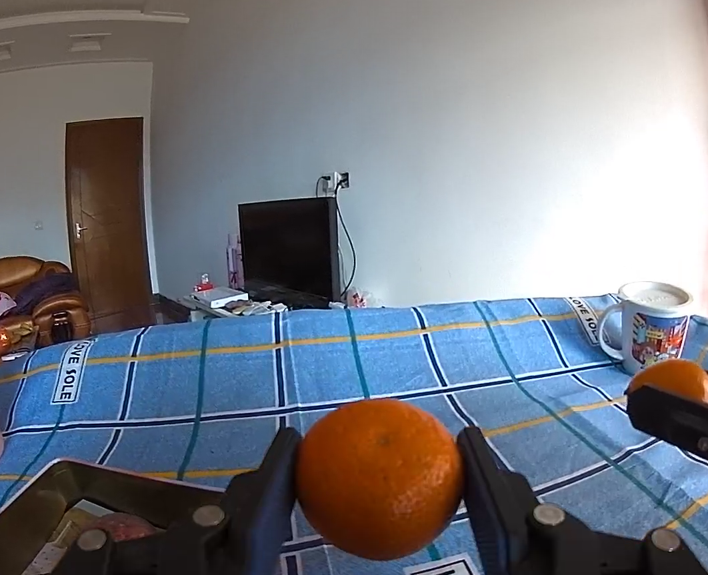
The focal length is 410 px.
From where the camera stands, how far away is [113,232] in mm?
3716

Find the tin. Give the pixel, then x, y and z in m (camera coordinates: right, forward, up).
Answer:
[56,478], at (-0.195, 0.189, -0.114)

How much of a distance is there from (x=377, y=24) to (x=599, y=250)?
1.27 m

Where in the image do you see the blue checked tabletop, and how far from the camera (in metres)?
[231,371], 0.375 metres

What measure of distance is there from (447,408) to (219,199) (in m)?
2.67

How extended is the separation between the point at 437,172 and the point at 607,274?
0.70 meters

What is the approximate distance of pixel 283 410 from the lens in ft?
1.13

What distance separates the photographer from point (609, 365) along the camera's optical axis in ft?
1.35

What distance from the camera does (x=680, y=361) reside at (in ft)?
0.40

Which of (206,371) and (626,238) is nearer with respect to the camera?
(206,371)

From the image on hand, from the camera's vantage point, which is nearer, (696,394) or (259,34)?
(696,394)

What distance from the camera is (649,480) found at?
20.5cm

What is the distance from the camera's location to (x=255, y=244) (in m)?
2.07

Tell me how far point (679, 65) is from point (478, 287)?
3.346ft

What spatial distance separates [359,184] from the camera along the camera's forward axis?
171.6 cm

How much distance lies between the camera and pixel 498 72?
1166 mm

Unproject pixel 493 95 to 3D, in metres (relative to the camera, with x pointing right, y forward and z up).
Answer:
(0.449, 1.203, 0.655)

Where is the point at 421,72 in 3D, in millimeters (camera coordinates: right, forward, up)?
(242, 1385, 823)

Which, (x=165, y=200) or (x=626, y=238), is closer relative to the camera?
(x=626, y=238)
